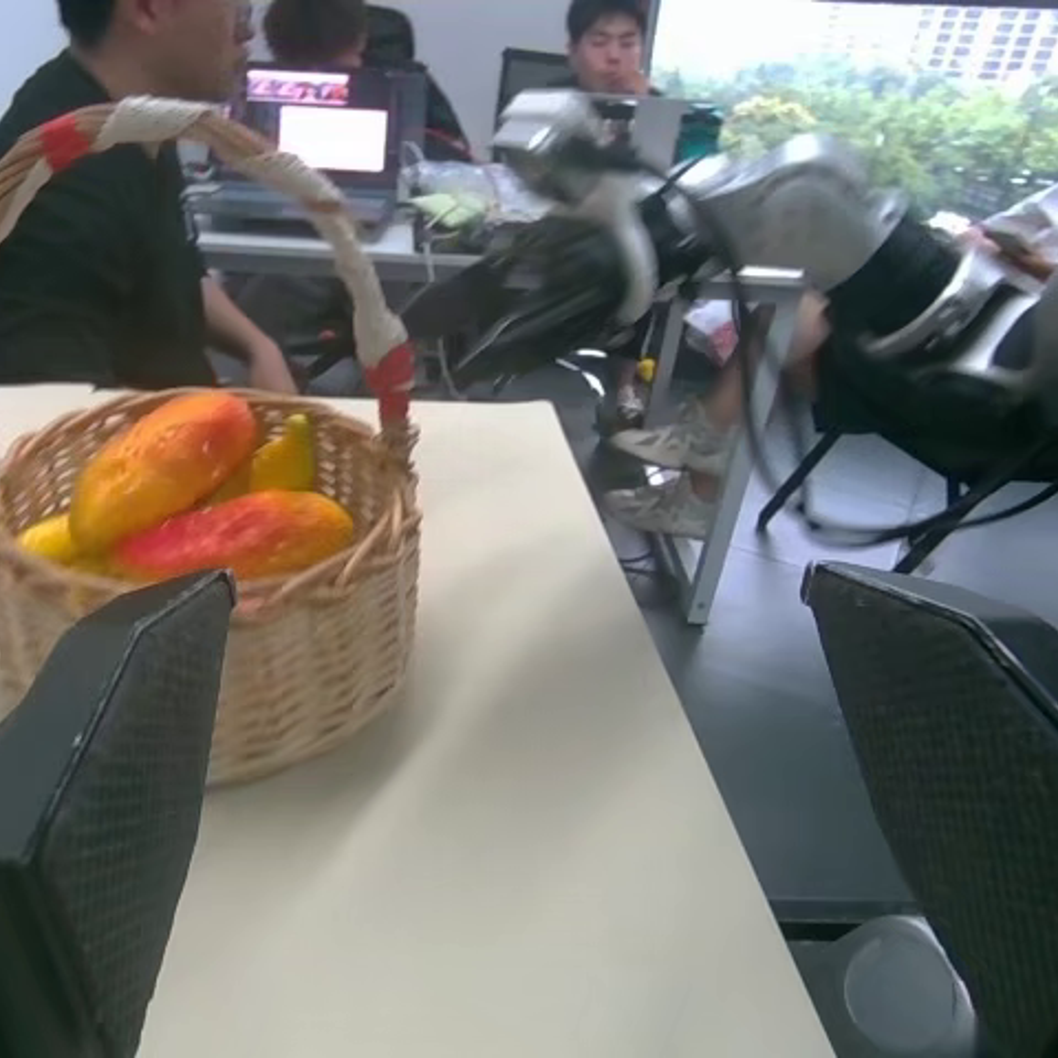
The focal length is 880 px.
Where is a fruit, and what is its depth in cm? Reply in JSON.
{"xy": [175, 457], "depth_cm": 40.0}
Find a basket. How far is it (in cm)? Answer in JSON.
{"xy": [322, 638], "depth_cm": 34.4}
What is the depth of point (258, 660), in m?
0.33
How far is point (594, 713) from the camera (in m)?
0.42
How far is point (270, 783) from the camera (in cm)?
35.9
